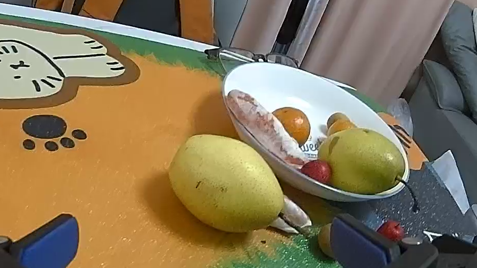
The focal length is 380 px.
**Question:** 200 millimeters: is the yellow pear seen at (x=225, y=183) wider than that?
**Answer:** No

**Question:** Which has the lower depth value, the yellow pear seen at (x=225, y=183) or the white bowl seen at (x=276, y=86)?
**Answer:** yellow pear

